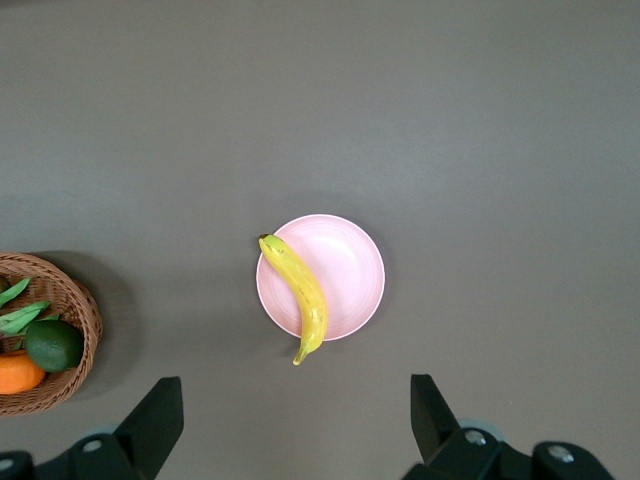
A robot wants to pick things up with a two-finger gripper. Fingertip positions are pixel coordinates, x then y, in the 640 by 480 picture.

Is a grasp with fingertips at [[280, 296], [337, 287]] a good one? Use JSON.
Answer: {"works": true}

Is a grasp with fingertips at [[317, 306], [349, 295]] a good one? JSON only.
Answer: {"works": false, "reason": "finger_hits_object"}

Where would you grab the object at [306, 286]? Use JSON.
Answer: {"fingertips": [[289, 295], [328, 285]]}

